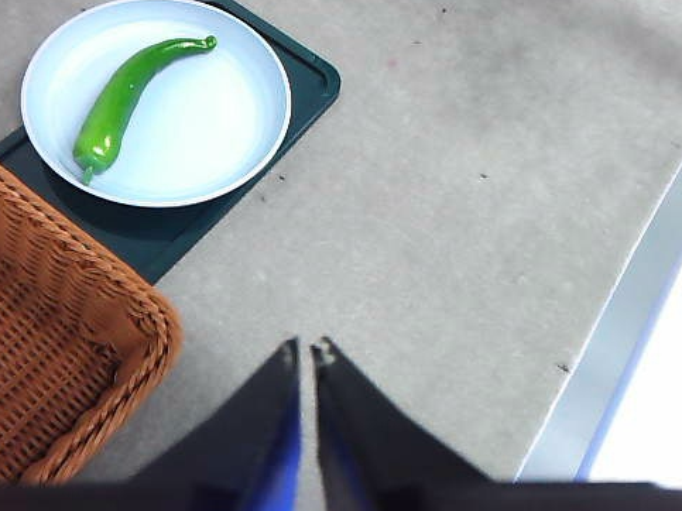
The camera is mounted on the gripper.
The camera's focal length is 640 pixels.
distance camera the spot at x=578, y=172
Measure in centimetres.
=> ~54 centimetres.
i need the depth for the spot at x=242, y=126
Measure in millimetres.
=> ~510 millimetres.
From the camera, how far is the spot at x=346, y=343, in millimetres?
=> ~446 millimetres.
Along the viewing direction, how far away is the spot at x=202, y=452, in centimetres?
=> ~9 centimetres.
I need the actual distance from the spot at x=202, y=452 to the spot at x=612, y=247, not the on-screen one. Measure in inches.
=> ~19 inches.
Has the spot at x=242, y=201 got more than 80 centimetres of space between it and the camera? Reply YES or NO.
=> NO.
